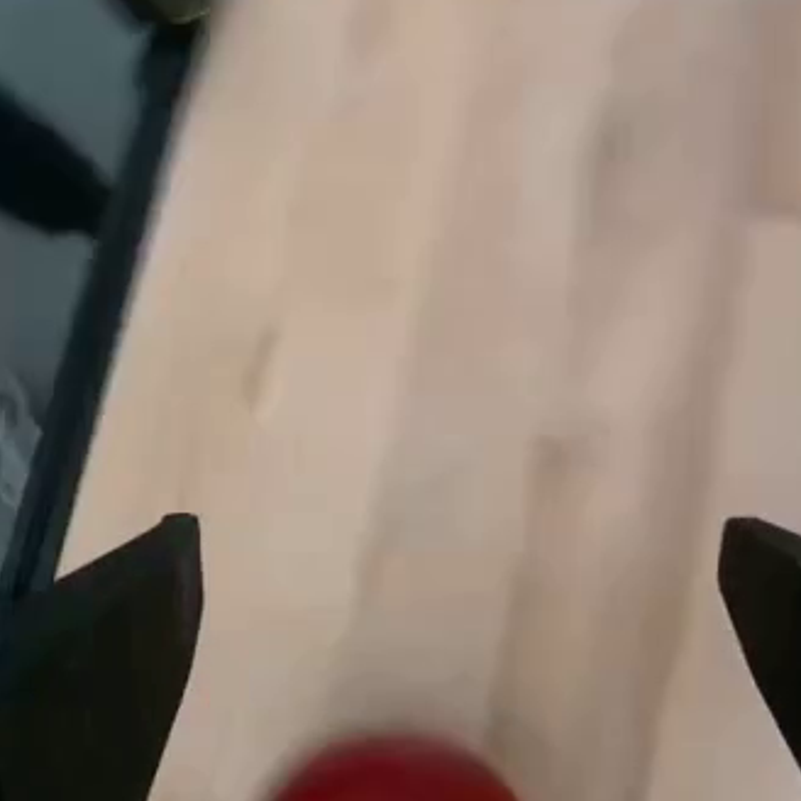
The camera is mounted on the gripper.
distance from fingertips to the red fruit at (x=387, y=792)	13.5 cm
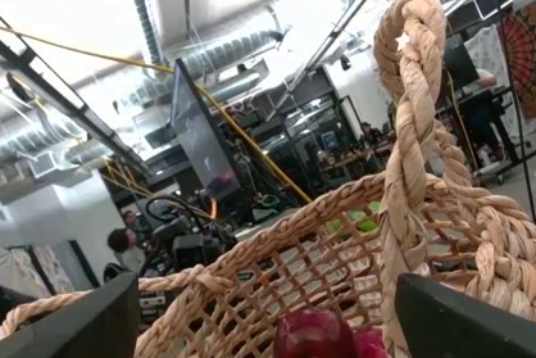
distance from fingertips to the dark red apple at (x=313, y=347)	26.1 cm
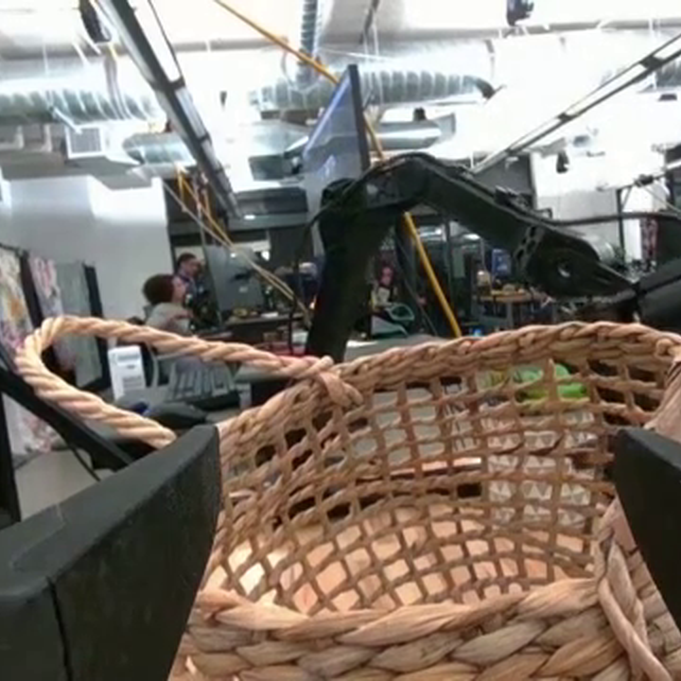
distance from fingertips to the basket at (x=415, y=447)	29.4 cm
